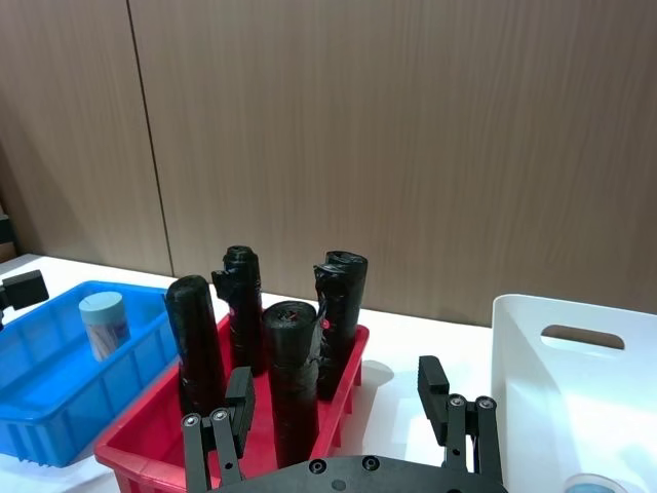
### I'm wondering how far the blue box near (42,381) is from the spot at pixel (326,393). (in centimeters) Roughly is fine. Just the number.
35

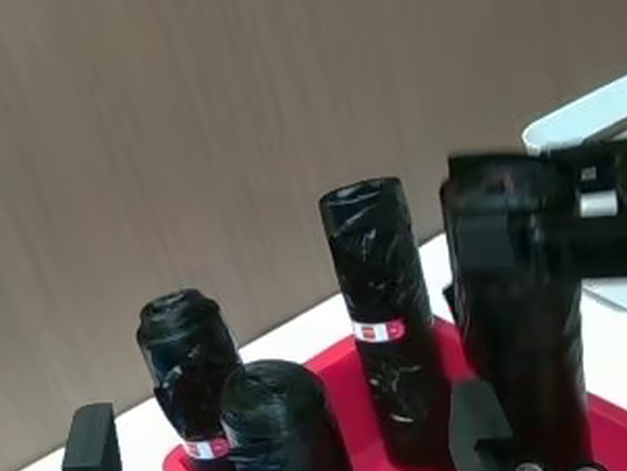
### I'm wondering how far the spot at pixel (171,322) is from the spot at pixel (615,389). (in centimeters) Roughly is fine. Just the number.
28

